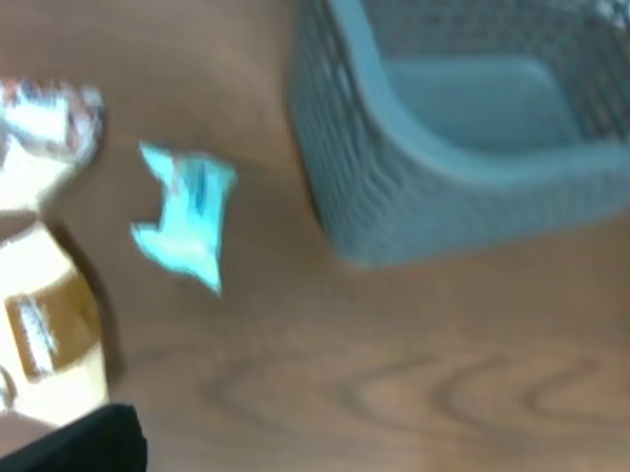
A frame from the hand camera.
Between the surface at 11,167 and the surface at 519,328, the one lying at greater depth is the surface at 519,328.
Measured from the camera, the surface at 210,408 is 48.2 centimetres away.
Of the surface at 63,56 and the surface at 151,347, the one in front from the camera's view is the surface at 151,347.
